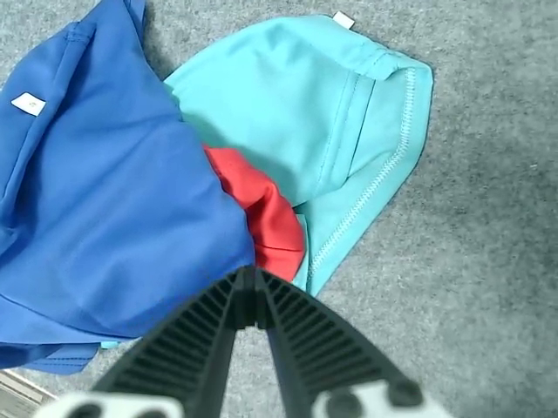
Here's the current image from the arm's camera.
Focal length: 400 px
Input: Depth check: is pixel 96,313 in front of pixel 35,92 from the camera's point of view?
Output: Yes.
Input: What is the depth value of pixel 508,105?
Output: 23.4 cm.
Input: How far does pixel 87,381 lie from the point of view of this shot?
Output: 28.9 cm.
